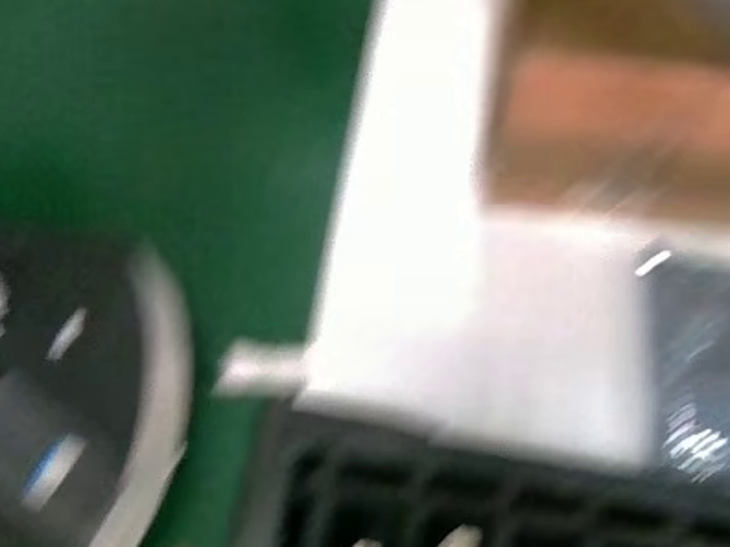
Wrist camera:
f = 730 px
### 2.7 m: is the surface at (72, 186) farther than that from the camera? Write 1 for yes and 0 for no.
0

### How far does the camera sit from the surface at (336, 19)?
Roughly 1.44 m.

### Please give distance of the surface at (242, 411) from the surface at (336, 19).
Roughly 0.78 m.

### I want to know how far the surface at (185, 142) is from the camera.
Roughly 1.35 m.

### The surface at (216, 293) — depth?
Roughly 1.24 m.

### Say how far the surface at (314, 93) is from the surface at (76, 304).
Roughly 0.61 m.

